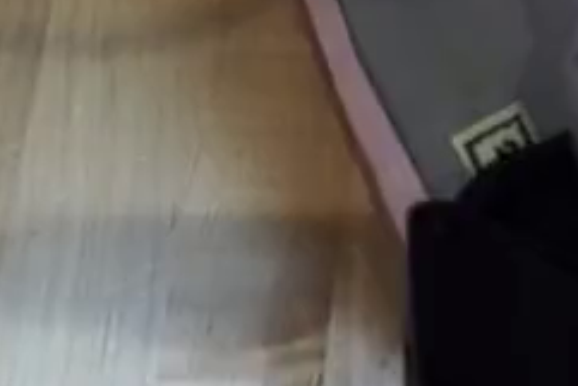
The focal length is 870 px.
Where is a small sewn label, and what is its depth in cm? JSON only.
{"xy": [504, 123], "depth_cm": 19.7}
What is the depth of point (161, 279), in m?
0.24
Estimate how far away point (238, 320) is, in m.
0.25
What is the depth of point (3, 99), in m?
0.25
